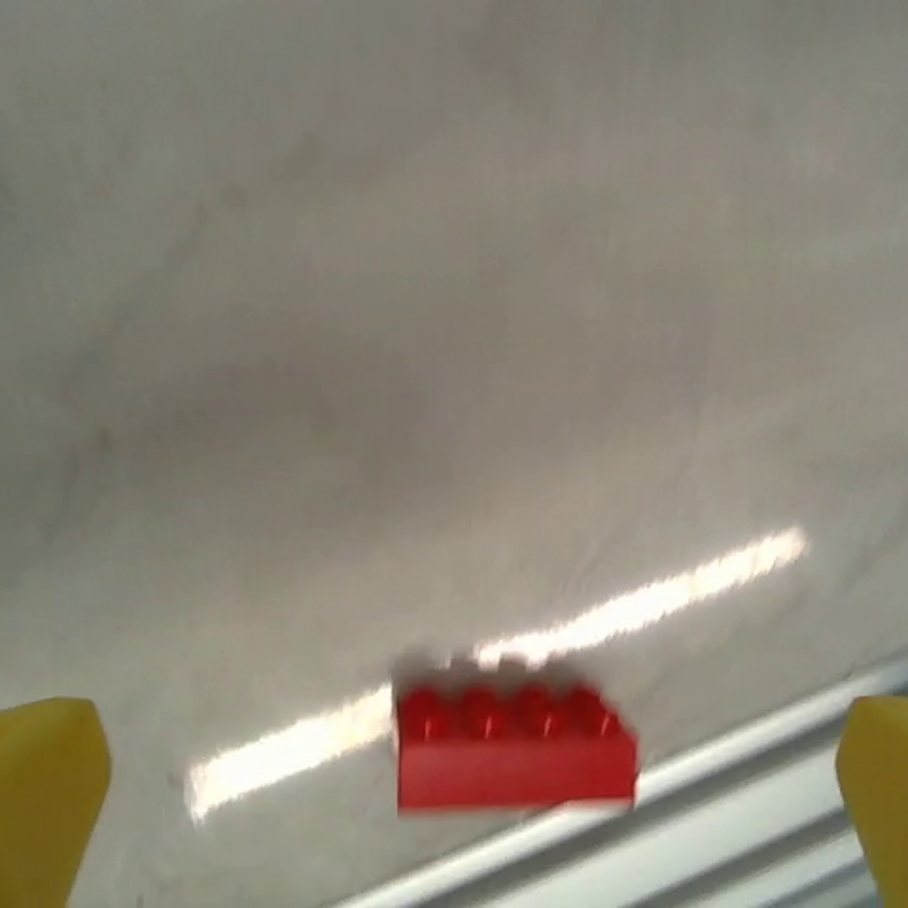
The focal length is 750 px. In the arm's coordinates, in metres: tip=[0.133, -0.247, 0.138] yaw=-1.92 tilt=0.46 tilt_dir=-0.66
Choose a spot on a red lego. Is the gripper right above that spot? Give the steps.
Red lego: pixel (479, 748)
Going straight down, the gripper lands at: (404, 570)
Error right in the picture: about 0.017 m
Error up in the picture: about -0.042 m
Picture right, in the arm's axes = (cos(yaw), sin(yaw)) = (cos(-1.92), sin(-1.92)) = (-0.342, -0.940)
Picture up, in the arm's axes = (-sin(yaw), cos(yaw)) = (0.940, -0.342)
Move = error right * picture right + error up * picture up = 0.017 * (-0.342, -0.940) + (-0.042) * (0.940, -0.342) = (-0.045, -0.002) m
New position = tip + move = (0.133, -0.247) + (-0.045, -0.002) = (0.088, -0.249) m
Distance to move = sqrt((-0.045)^2 + (-0.002)^2) = 0.045 m
Lined up (within 0.02 m)? 0.045 >= 0.02, so no
